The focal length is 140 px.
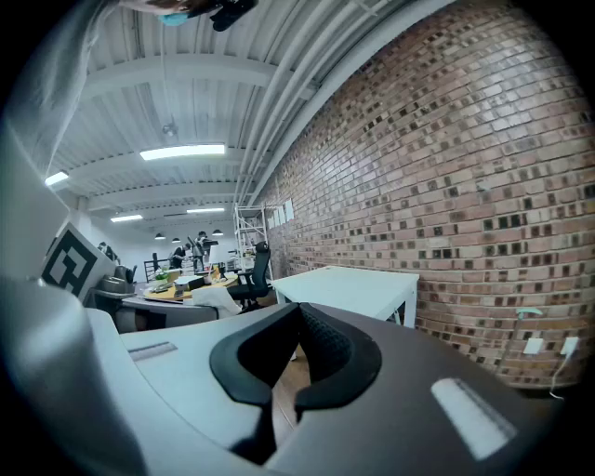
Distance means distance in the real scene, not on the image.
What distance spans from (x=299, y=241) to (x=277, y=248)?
907mm

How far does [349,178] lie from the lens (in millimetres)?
1045

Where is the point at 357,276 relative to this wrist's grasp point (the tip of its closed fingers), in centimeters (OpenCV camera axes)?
(39.0, 23.2, 75.5)

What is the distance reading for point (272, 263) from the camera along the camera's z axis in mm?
2956

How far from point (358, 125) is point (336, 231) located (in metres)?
0.903

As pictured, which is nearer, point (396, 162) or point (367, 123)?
point (396, 162)

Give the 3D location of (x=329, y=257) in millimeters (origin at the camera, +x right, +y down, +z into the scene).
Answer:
(298, 241, 1346)

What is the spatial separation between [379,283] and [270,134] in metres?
2.155

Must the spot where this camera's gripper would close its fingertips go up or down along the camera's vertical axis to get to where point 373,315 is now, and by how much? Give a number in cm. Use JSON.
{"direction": "down", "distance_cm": 22.2}

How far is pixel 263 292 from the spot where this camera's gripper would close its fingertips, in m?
1.971

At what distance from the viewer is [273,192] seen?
256.6cm

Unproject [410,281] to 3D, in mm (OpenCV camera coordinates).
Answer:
(565, 243, 581)

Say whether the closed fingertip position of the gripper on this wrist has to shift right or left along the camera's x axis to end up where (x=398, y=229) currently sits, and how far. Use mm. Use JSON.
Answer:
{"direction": "right", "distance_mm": 611}

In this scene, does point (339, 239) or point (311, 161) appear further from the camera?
point (311, 161)

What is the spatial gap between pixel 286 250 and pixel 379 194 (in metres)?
1.670

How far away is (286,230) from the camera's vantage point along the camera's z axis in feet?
7.139

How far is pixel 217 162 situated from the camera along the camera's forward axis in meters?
2.296

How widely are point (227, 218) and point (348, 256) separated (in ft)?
13.556

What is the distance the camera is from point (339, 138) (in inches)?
41.53

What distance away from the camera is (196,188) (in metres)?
3.216

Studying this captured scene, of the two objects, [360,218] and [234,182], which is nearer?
[360,218]

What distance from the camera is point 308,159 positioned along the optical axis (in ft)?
4.936

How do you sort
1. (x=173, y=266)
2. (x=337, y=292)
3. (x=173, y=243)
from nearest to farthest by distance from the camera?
(x=337, y=292) → (x=173, y=266) → (x=173, y=243)

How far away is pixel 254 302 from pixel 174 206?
4.047 metres

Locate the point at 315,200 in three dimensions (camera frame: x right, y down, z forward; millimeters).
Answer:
(174, -357, 1466)

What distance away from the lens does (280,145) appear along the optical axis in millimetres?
2110

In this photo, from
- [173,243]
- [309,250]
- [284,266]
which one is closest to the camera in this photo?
[309,250]
